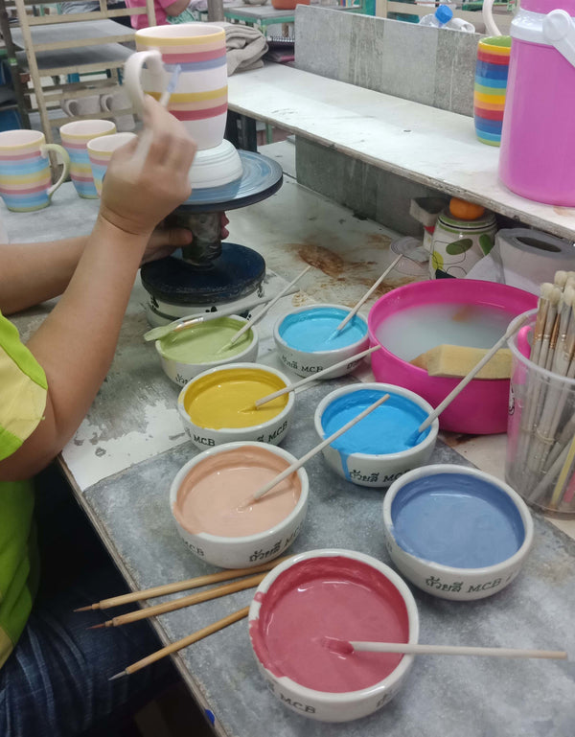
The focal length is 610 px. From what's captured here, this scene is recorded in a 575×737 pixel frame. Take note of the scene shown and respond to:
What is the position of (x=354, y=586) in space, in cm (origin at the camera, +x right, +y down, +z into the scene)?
(7, 24, 67)

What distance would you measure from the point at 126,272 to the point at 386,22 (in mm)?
948

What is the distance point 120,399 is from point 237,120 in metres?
1.21

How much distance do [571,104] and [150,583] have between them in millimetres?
812

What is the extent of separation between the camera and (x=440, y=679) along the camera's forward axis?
619 millimetres

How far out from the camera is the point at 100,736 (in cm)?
102

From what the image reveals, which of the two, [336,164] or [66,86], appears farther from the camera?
[66,86]

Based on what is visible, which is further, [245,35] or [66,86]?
[66,86]

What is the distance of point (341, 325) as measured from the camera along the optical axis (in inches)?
42.9

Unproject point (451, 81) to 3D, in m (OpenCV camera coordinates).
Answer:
(0.35, -0.62, 1.32)

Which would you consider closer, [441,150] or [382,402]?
[382,402]

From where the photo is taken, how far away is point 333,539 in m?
0.76

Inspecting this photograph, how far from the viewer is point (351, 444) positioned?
0.85 m

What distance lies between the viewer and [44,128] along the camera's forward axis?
2166mm

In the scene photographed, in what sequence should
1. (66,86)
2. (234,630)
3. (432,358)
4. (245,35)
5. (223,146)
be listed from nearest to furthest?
(234,630)
(432,358)
(223,146)
(245,35)
(66,86)

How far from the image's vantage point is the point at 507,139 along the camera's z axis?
93 cm

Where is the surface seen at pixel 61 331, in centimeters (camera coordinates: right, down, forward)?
(-31, -5, 84)

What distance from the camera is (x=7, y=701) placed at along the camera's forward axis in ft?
2.80

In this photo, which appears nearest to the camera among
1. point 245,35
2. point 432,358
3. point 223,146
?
point 432,358

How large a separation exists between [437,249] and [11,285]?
82 cm

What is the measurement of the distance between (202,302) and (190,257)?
13cm

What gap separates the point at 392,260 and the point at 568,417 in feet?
2.52

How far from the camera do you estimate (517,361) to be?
0.75m
